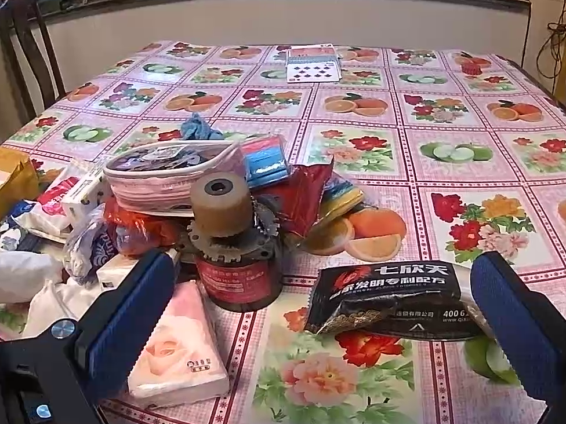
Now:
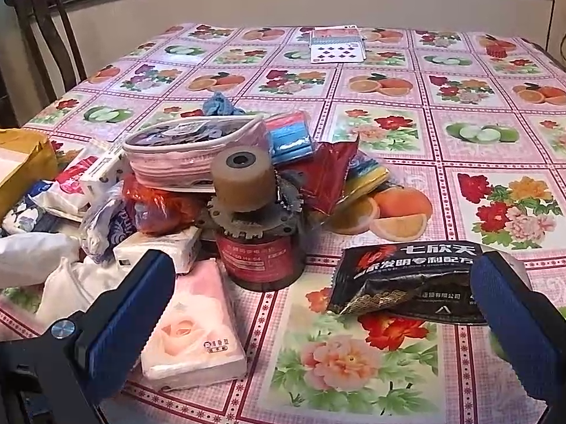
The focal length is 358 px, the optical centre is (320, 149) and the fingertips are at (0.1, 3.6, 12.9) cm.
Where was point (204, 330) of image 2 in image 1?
[187, 350]
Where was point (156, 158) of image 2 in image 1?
[137, 183]
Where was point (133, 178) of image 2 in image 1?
[113, 201]
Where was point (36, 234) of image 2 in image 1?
[21, 253]
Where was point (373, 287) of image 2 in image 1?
[348, 307]
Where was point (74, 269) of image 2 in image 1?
[58, 290]
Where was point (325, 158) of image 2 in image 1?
[300, 181]
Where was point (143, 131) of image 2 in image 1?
[123, 154]
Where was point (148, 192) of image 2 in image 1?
[129, 216]
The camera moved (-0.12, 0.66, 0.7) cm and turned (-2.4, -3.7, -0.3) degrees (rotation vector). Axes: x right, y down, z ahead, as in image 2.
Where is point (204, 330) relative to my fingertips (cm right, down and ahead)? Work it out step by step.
Same point in image 1: (187, 350)
Lens distortion: too large to triangulate
Depth by eye: about 16.4 cm
Right of the camera: about -6.1 cm
Down from the camera: about 9.6 cm
From the fingertips = (right, down, depth) - fingertips = (-6.1, 9.6, 16.4) - (0.1, 3.6, 12.9) = (-6.2, 6.0, 3.5) cm
Would the fingertips close on that exact spot? no
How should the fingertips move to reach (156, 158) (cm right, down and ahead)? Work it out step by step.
Same point in image 1: (137, 183)
Lens distortion: too large to triangulate
Depth by eye: about 20.4 cm
Right of the camera: about -10.1 cm
Down from the camera: about 0.6 cm
From the fingertips = (right, down, depth) - fingertips = (-10.1, 0.6, 20.4) - (0.1, 3.6, 12.9) = (-10.2, -3.0, 7.5) cm
Would the fingertips close on that exact spot? no
